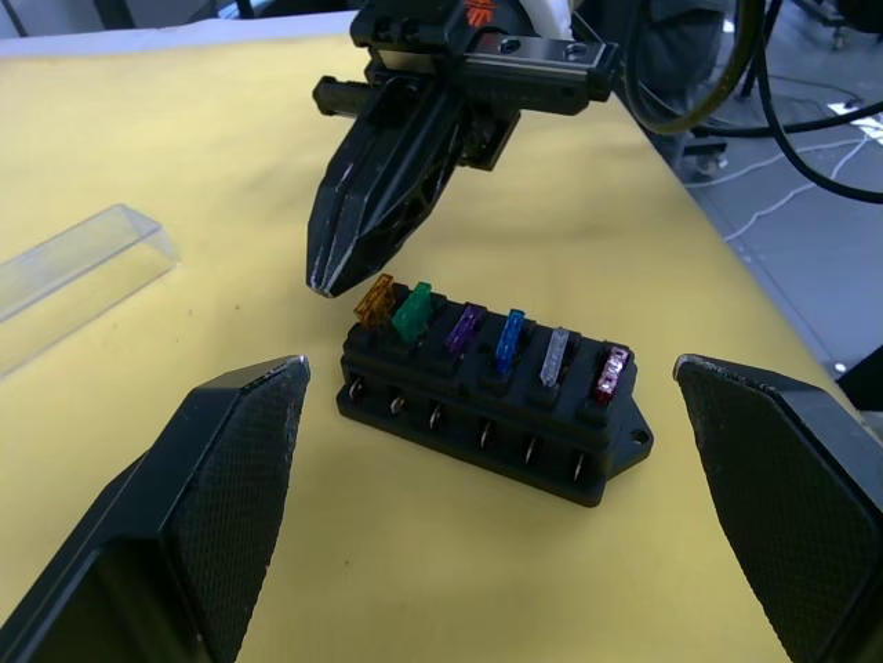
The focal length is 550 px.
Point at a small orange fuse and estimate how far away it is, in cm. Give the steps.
Pixel: (375, 307)
Endpoints: (362, 325), (392, 286)
Size in the image = √((392 − 362)² + (325 − 286)²) = 49 px
True size ≈ 1.6 cm
Distance = focal length × true size ÷ size in the image = 550 × 1.6 ÷ 49 = 18.0 cm
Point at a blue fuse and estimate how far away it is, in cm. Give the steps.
Pixel: (507, 344)
Endpoints: (500, 374), (516, 309)
Size in the image = √((516 − 500)² + (374 − 309)²) = 67 px
True size ≈ 2.1 cm
Distance = focal length × true size ÷ size in the image = 550 × 2.1 ÷ 67 = 17.2 cm
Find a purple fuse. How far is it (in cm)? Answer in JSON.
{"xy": [461, 332], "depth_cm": 16.7}
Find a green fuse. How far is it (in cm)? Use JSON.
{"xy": [411, 316], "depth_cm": 16.8}
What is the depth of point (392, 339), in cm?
17.1
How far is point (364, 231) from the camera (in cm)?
15.2
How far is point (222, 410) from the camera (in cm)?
7.2
